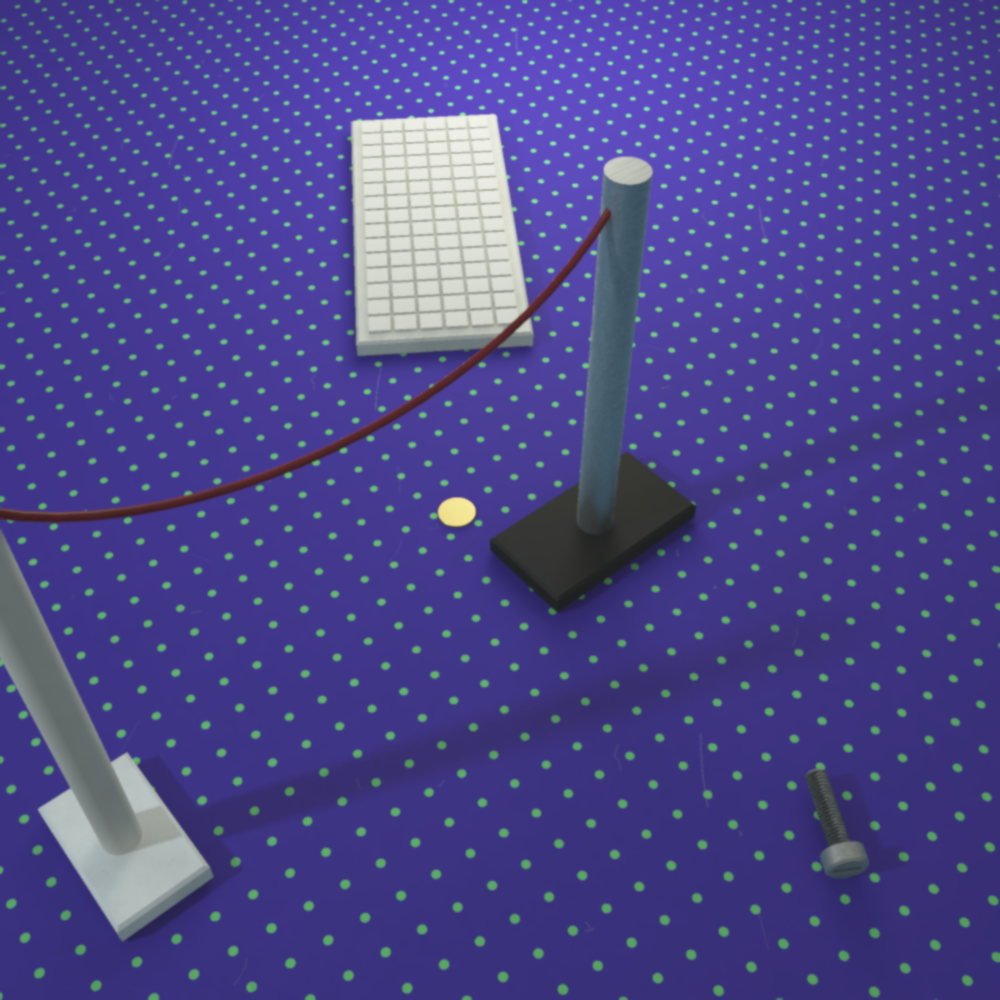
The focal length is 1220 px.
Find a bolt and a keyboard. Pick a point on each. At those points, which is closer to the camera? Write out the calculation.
Bolt: at (839, 843), depth ~ 62.4 cm
Keyboard: at (434, 237), depth ~ 97.4 cm
Comparison: 62.4 < 97.4
Closer to the camera: bolt
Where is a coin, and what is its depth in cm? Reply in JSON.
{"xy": [456, 512], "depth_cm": 79.8}
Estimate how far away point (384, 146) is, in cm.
106.0
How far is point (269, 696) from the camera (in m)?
0.707
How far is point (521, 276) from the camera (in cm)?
94.2
